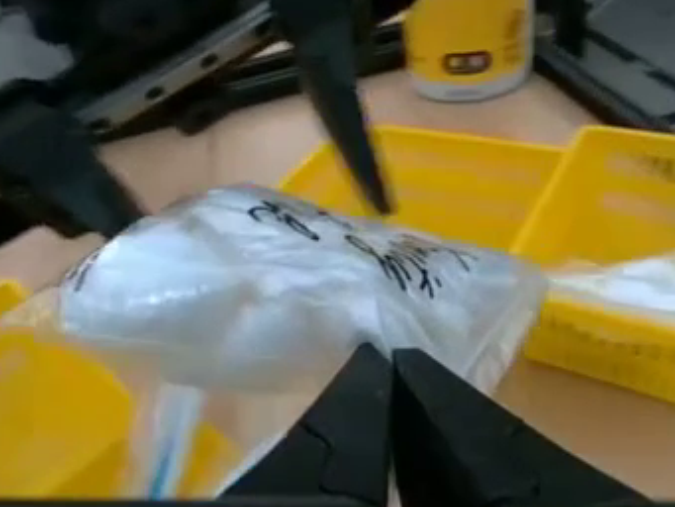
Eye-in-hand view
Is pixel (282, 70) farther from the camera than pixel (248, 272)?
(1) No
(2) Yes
2
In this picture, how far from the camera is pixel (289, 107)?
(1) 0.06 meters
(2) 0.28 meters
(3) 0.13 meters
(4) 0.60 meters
4
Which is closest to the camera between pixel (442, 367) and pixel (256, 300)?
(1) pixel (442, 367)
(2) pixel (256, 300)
1
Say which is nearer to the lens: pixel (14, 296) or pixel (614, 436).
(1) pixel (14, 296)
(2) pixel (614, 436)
2
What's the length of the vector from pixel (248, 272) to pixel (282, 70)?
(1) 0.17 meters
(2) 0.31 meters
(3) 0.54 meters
3
